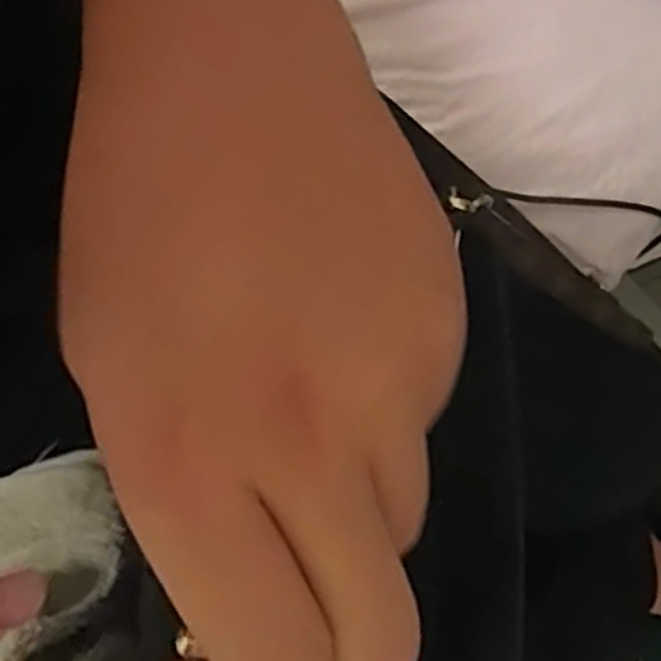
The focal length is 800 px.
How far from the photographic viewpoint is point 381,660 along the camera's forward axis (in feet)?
0.524

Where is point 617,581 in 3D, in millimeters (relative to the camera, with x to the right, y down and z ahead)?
(316, 263, 954)

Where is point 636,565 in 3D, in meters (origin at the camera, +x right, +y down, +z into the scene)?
(0.334, 0.243, 0.943)

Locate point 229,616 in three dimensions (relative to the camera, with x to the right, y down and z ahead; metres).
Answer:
(-0.017, 0.045, 0.146)

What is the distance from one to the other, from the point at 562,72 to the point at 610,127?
50 mm

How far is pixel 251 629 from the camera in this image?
0.477 ft

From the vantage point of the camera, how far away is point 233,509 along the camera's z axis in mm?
146

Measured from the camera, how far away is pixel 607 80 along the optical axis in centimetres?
53.4

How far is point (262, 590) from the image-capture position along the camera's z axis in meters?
0.146

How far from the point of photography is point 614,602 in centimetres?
95.9

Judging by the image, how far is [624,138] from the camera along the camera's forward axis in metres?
0.539

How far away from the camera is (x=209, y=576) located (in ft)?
0.478

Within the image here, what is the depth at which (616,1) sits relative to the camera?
532 mm
